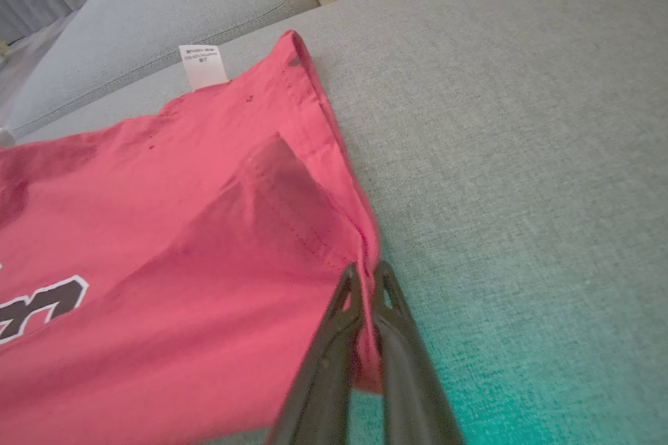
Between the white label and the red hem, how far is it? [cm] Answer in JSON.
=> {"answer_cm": 20.4}
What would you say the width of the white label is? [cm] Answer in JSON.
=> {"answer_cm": 2.7}
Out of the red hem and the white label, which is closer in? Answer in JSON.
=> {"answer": "red hem"}
